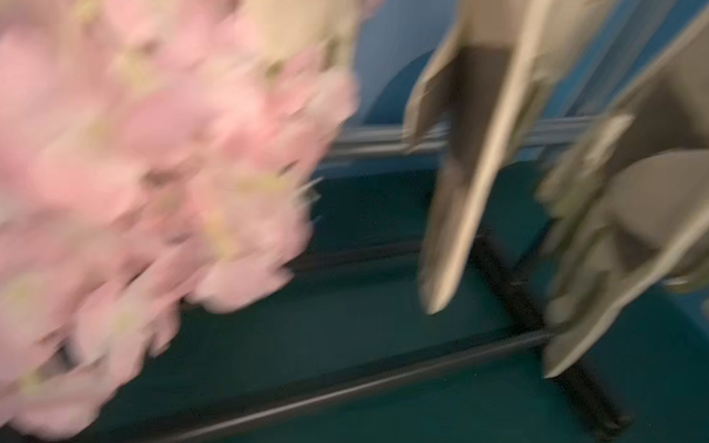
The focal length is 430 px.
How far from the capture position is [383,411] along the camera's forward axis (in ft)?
1.421

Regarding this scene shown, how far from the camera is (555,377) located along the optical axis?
1.714ft

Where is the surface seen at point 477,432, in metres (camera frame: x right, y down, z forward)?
(0.125, 0.206, 0.450)

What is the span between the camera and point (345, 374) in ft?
1.471

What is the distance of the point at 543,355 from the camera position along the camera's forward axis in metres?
0.538

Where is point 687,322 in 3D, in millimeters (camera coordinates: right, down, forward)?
(467, 137, 661)

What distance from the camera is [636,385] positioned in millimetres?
552

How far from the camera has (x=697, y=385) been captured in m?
0.582

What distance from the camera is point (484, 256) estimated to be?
0.595m

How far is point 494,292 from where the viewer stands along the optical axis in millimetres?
584

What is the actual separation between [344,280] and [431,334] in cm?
12.0

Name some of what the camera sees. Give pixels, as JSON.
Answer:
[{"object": "pink blossom branch", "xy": [73, 139]}]
